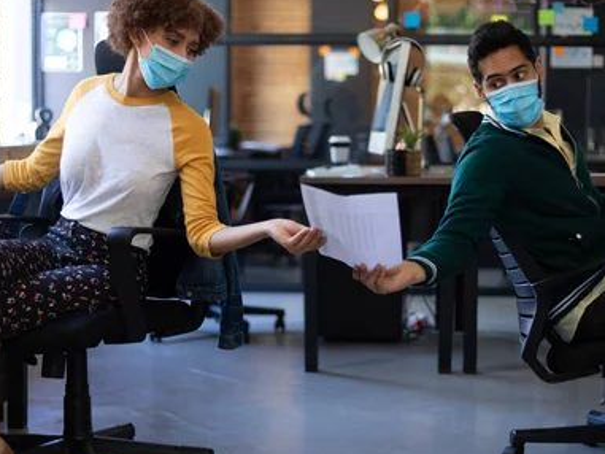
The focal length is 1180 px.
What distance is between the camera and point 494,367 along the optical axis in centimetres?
479

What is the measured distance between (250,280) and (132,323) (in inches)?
173

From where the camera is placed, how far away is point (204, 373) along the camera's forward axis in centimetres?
463

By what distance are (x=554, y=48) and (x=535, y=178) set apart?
428 cm

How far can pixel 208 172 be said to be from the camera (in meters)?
3.01

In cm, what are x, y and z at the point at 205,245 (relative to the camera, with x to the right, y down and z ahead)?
(-23, 4, 285)

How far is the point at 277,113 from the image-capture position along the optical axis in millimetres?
7342

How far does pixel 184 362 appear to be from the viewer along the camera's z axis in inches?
191

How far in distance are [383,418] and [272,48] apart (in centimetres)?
375

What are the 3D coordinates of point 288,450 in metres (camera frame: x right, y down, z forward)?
(-0.04, 0.66, 3.49)

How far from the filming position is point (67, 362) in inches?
120

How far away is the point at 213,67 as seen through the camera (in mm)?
7202

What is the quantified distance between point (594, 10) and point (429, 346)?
2.80 metres

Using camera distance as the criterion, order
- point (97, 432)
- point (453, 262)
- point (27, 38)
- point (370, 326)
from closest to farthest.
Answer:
point (453, 262), point (97, 432), point (370, 326), point (27, 38)

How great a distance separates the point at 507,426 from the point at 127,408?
1281 mm

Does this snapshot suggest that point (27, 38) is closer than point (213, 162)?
No

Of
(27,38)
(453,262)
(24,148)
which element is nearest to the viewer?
(453,262)

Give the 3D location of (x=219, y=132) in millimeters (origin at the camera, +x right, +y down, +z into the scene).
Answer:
(-509, -582, 7285)

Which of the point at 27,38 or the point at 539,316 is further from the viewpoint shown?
the point at 27,38

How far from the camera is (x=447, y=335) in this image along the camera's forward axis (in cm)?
464

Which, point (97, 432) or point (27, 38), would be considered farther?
point (27, 38)

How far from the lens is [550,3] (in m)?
7.04

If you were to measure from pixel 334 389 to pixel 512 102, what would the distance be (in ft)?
5.50
